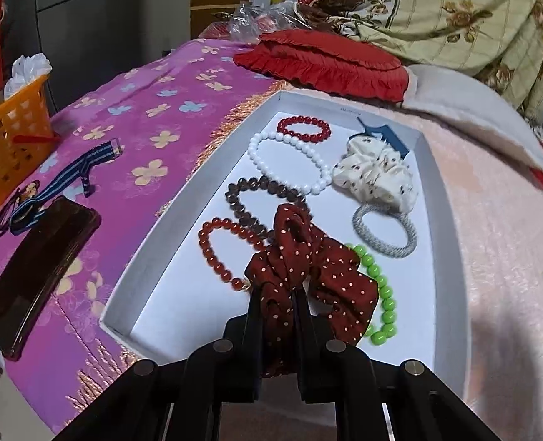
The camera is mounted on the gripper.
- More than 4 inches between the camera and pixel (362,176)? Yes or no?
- yes
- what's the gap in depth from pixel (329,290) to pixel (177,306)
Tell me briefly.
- About 1.2 inches.
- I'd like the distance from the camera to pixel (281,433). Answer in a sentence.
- I'd estimate 4.1 inches.
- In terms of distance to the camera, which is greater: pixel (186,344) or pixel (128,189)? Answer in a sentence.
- I'd go with pixel (128,189).
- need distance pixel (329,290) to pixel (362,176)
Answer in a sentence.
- That's roughly 4.7 inches.
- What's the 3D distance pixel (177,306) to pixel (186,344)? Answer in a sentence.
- That's roughly 1.0 inches.
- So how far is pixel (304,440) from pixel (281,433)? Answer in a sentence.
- That's roughly 0.5 inches.
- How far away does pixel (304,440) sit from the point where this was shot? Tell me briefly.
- Somewhere near 4.0 inches.
